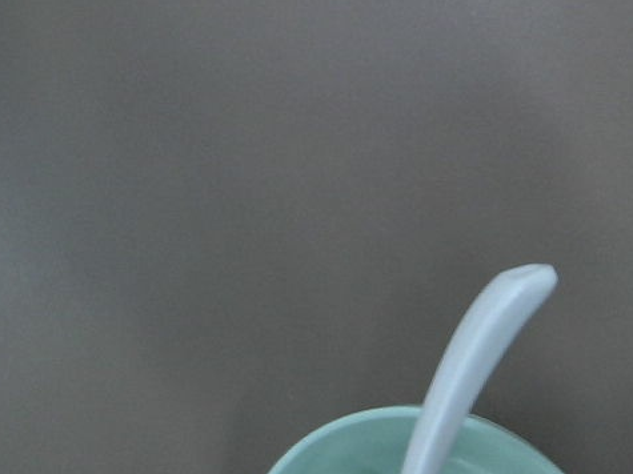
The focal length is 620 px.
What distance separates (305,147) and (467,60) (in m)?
0.080

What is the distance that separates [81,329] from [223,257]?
8.7 cm

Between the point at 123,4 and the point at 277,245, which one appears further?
the point at 123,4

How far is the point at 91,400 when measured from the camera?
1.037ft

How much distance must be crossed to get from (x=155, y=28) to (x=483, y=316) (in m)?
0.209

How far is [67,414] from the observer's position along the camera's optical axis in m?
0.321

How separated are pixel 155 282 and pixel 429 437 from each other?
0.157m

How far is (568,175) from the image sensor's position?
0.240m

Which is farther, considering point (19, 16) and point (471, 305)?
point (19, 16)

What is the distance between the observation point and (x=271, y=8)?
286 millimetres

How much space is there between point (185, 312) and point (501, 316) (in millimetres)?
147

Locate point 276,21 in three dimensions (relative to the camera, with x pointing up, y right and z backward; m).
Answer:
(0.100, -0.018, -0.285)

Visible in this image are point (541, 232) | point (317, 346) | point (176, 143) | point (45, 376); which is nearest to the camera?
point (541, 232)

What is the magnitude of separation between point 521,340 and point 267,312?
11.3 cm

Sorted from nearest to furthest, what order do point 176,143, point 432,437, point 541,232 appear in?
point 432,437 → point 541,232 → point 176,143

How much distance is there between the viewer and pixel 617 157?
0.234 metres

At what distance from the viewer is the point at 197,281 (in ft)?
0.974

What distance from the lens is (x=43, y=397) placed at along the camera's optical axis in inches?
12.84

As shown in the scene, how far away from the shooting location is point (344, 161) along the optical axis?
27.3cm

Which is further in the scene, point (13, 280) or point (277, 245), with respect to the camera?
point (13, 280)

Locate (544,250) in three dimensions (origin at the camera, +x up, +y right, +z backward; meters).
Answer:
(-0.006, 0.092, -0.243)

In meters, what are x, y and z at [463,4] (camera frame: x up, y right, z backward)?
(0.098, 0.062, -0.256)

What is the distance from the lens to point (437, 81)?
0.259m
